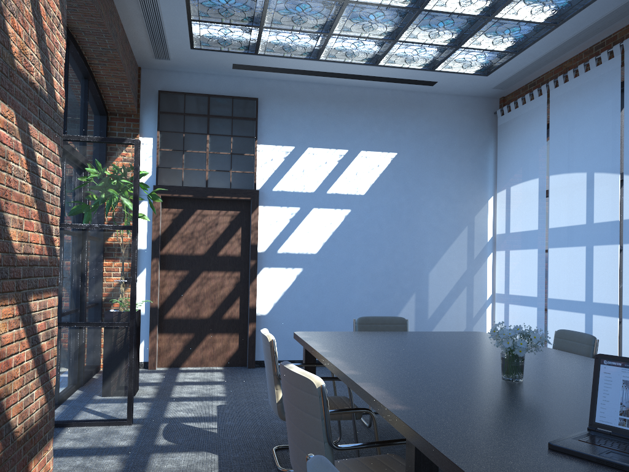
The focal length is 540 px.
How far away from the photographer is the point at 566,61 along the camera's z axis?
6.72 m

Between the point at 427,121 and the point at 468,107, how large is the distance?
70 cm

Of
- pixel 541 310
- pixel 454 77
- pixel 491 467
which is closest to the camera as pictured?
pixel 491 467

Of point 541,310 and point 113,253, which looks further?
point 541,310

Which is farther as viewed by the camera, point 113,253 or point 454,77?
point 454,77

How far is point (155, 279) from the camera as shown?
7.18 m

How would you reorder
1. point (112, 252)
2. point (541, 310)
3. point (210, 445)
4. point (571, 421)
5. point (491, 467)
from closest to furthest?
1. point (491, 467)
2. point (571, 421)
3. point (210, 445)
4. point (112, 252)
5. point (541, 310)

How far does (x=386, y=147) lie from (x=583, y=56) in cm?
270

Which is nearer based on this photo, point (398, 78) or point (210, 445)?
point (210, 445)

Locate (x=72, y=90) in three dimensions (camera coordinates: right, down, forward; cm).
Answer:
(-252, -175, 567)

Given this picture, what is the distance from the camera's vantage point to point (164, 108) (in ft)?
23.9

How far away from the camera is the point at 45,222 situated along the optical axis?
3313 mm

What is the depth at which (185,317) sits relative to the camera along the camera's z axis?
7.38 m

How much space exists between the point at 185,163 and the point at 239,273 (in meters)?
1.64

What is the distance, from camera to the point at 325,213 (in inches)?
303

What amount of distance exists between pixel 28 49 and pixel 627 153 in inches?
212

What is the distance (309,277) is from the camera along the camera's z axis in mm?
7651

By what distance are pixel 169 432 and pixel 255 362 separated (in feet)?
9.96

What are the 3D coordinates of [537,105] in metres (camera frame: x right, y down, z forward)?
(2.91, -1.99, 7.12)

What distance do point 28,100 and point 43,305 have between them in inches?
47.3

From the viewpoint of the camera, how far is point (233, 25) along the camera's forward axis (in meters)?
5.94

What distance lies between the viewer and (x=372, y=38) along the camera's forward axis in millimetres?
6199

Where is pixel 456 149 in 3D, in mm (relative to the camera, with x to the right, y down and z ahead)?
(2112, -1605, 8084)
